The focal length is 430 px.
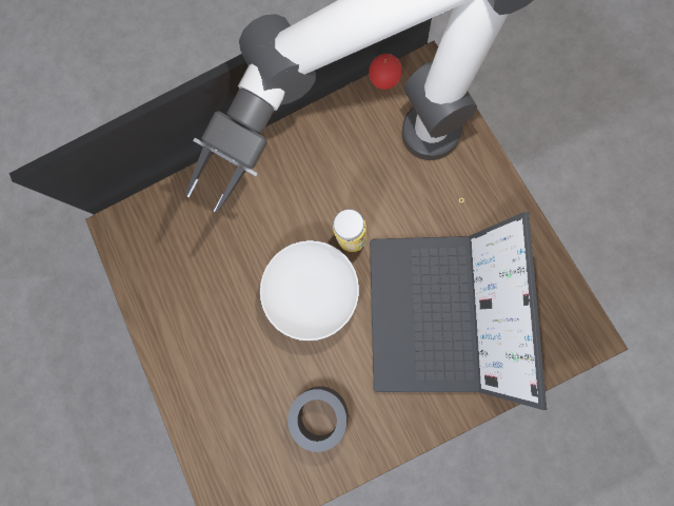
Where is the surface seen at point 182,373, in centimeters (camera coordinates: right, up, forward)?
(-32.5, -25.4, 90.7)

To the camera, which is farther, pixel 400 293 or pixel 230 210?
pixel 230 210

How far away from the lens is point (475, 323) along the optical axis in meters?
0.86

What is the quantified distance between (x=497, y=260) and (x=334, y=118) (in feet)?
1.56

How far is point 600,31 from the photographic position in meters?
1.95

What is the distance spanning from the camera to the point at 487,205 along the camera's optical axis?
909mm

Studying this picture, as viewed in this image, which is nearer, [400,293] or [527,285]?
[527,285]

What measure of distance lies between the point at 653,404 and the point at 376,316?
1.46 m

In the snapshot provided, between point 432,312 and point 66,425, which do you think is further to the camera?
point 66,425

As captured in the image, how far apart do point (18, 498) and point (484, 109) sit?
2.63 metres

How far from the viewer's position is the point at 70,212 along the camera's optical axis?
203.4cm

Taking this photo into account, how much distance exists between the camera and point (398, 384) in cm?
85.2

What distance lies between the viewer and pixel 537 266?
878 mm

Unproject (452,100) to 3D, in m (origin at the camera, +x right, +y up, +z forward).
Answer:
(0.200, 0.263, 0.745)

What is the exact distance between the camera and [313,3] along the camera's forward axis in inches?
82.92

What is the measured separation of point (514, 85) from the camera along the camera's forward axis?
193.9cm

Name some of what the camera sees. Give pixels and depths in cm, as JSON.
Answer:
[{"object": "jar", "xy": [350, 230], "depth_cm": 79.4}, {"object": "bowl", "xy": [309, 290], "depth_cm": 90.9}, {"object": "laptop", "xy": [458, 314], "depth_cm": 86.3}]

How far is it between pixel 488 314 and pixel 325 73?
628mm
